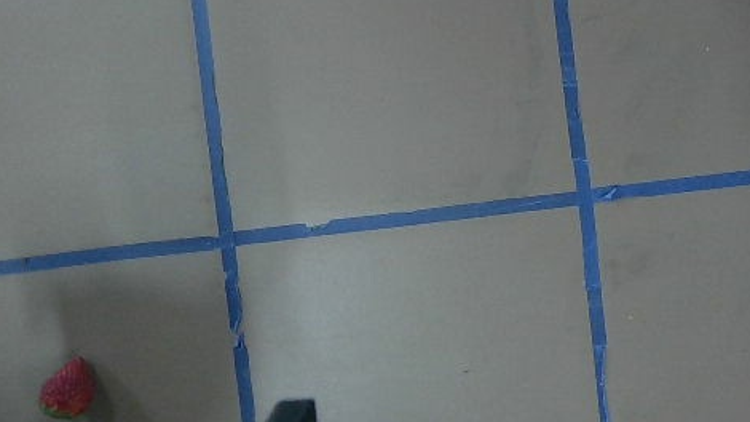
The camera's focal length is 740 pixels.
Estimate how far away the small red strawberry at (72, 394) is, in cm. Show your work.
True span ≈ 3.0 cm
Edges: (54, 376), (86, 409)
Apparent span = sqrt((86 - 54)^2 + (409 - 376)^2) = 46 px
Distance from the camera = focal length * true span / apparent span = 740 * 3.0 / 46 = 48.3 cm
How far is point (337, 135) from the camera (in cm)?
49.9
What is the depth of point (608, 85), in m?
0.499
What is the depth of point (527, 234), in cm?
50.1
